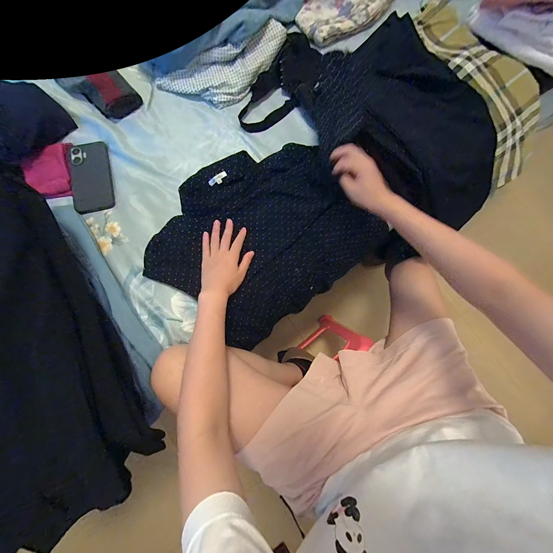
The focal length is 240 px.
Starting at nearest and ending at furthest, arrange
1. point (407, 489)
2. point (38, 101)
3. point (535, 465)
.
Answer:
point (535, 465) < point (407, 489) < point (38, 101)

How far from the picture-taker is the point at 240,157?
51.6 cm

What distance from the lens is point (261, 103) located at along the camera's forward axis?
1.880ft

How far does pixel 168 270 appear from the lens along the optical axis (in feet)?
1.542

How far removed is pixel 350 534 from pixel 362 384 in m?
0.249

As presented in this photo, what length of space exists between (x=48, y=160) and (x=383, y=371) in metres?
0.808

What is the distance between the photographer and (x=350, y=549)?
20.8 cm

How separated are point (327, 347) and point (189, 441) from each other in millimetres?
728

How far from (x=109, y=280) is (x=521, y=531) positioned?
593mm

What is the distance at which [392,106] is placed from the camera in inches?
18.87

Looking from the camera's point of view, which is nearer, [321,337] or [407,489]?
[407,489]

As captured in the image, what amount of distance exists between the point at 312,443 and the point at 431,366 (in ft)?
0.823

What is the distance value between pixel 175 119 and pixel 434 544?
776 millimetres

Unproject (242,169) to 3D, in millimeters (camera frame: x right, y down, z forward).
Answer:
(-72, -228, 522)

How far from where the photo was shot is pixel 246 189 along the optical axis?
51.9 cm

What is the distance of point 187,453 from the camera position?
0.915 ft

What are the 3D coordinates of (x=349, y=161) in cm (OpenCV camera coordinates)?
(12.4, -19.4, 41.1)

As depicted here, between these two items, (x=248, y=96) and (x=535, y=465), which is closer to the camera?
(x=535, y=465)

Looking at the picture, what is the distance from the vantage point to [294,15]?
62.5cm

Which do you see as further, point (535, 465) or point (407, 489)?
point (407, 489)

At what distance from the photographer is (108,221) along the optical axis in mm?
509

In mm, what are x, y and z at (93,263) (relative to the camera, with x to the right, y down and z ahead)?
(-337, -25, 449)

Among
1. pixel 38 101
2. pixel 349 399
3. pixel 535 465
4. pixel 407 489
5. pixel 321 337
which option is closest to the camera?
pixel 535 465
